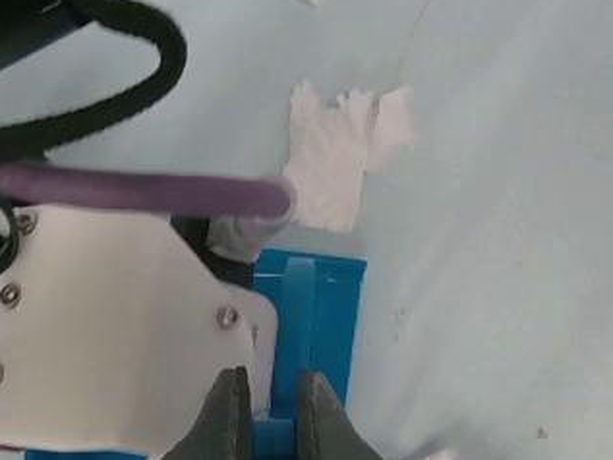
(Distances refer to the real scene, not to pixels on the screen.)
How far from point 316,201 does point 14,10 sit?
0.186m

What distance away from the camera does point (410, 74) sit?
338 mm

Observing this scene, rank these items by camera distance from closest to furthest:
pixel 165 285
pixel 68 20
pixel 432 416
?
pixel 68 20 < pixel 165 285 < pixel 432 416

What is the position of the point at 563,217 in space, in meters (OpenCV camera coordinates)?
(0.105, -0.005, 0.314)

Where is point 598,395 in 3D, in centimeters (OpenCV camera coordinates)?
(11.2, 6.4, 28.9)

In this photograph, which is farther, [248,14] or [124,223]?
[248,14]

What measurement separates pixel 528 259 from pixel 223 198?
0.200 metres

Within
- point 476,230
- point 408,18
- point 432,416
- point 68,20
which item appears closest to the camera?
point 68,20

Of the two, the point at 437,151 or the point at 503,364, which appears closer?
the point at 503,364

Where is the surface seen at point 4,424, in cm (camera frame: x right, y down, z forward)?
(-7.0, 4.5, 16.8)

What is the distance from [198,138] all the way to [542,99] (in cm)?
14.8

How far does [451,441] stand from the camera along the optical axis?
0.930 ft

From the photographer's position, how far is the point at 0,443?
0.550 ft

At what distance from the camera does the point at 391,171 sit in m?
0.322

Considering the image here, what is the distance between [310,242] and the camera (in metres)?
0.312

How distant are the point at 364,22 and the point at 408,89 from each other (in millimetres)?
44

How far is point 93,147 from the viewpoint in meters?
0.327

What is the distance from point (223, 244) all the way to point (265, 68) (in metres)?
0.171

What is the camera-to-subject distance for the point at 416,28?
1.134ft

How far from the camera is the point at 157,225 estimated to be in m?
0.176

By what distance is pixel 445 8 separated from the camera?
34.9 centimetres

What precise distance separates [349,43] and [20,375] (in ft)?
0.733
